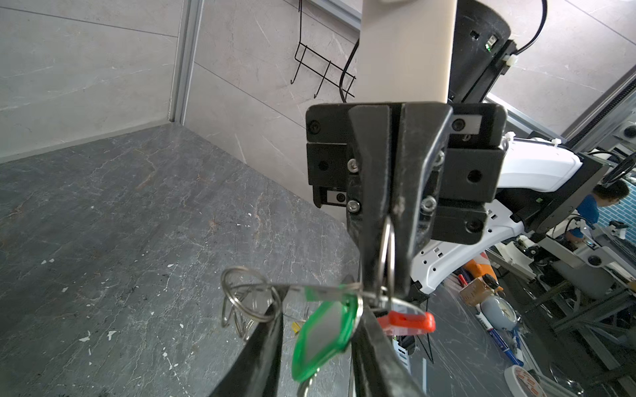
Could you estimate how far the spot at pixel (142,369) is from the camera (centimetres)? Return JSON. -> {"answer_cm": 28.2}
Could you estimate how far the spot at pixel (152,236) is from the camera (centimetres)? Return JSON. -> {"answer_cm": 41.4}
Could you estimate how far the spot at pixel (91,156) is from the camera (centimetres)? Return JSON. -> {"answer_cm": 47.8}
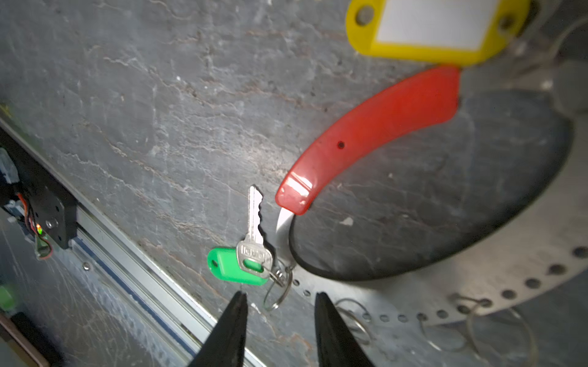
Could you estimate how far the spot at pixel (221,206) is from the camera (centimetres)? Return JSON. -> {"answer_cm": 12.7}
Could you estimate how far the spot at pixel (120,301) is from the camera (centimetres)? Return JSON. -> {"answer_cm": 22.0}
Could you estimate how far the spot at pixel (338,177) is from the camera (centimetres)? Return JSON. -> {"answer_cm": 9.4}
